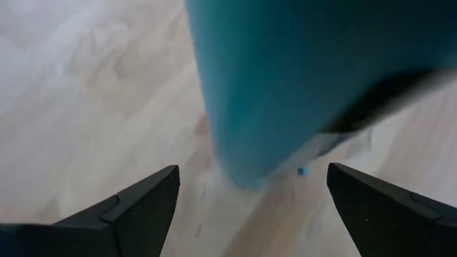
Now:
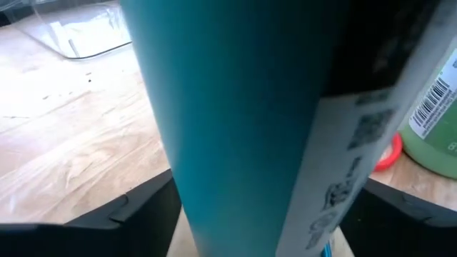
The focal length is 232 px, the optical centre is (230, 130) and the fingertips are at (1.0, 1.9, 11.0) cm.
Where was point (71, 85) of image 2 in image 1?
out of view
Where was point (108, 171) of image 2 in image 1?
[131, 40]
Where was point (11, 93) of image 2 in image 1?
out of view
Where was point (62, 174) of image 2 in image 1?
[90, 41]
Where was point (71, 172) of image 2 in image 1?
[97, 39]
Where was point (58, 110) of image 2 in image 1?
out of view
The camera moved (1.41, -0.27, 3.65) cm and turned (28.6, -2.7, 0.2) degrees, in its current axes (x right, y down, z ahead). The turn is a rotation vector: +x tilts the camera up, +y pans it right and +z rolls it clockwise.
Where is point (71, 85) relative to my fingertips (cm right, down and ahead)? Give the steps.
Match in image 1: out of view, so can't triangulate
Estimated depth ≈ 23.0 cm
Right of the camera ≈ -15.9 cm
Down from the camera ≈ -4.6 cm
From the fingertips = (right, down, depth) − fingertips = (-15.9, -4.6, 23.0) − (1.0, 1.9, 11.0) = (-16.9, -6.5, 12.0) cm
Between the fingers? no
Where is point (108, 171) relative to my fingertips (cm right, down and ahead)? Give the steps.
Match in image 1: (131, 40)
Lens distortion: small
With the camera's turn undone = (131, 40) rotated by (-28.6, 2.7, -0.2) degrees = (149, 161)
Parallax in x = 149 − 108 = 41 px
Pixels from centre = 149 − 230 = -81 px
Depth = (focal length × move right − pixels from centre × move ahead) ÷ parallax = (232 × 1.41 − (-81) × 3.65) ÷ 41 = (327.12 − (-295.65)) ÷ 41 = 622.77 ÷ 41 = 15.2 cm
Right of the camera = (x − centre x) × depth ÷ focal length = (108 − 230) × 15.2 ÷ 232 = -8.0 cm
Down from the camera = (y − centre y) × depth ÷ focal length = (171 − 130) × 15.2 ÷ 232 = 2.7 cm
From the fingertips = (right, down, depth) − fingertips = (-8.0, 2.7, 15.2) − (1.0, 1.9, 11.0) = (-9.0, 0.8, 4.2) cm
Between the fingers? no
